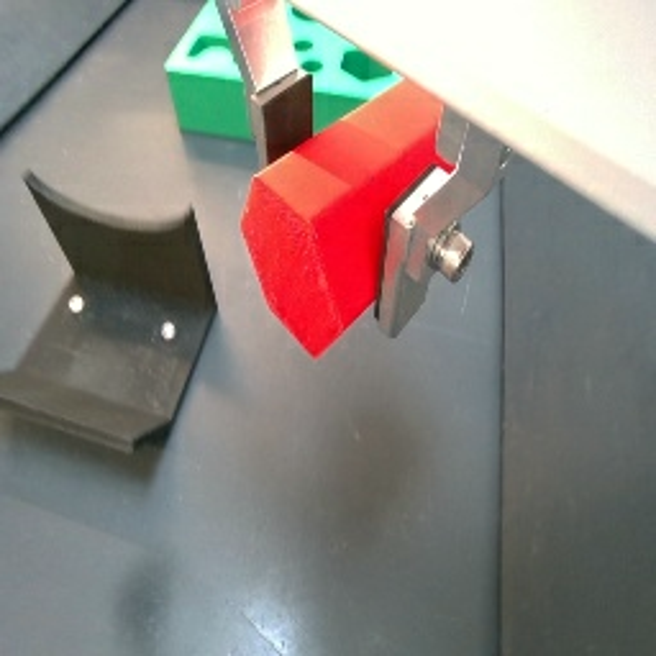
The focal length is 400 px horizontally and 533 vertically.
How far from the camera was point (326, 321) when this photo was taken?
12.3 cm

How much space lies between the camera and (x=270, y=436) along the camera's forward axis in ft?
0.841

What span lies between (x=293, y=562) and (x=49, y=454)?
0.539 feet

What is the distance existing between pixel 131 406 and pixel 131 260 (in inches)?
3.13

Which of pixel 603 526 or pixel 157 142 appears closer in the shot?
pixel 603 526

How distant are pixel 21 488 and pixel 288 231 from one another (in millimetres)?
236

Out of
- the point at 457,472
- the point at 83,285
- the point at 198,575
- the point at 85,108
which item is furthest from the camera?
the point at 85,108

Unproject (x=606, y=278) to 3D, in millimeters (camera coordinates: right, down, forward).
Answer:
(171, -22, 237)

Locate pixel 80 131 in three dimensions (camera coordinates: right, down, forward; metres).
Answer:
(-0.250, -0.153, 0.412)

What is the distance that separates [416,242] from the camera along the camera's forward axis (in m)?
0.107

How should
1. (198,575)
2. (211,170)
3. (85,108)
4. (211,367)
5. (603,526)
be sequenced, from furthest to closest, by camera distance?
1. (85,108)
2. (211,170)
3. (211,367)
4. (198,575)
5. (603,526)

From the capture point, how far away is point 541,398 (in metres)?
0.236

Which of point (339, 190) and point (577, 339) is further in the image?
point (577, 339)

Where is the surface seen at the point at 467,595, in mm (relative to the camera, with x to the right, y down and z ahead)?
(79, 108, 212)

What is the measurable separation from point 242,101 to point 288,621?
1.073 feet

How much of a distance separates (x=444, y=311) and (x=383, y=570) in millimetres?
149

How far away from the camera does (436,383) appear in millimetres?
272

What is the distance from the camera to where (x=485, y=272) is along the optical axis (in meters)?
0.318

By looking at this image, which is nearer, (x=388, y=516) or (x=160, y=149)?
(x=388, y=516)

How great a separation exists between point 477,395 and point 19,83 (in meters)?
0.512

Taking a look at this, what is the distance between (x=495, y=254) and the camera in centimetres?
32.6

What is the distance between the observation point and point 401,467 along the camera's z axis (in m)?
0.246

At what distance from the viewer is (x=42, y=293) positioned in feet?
1.026
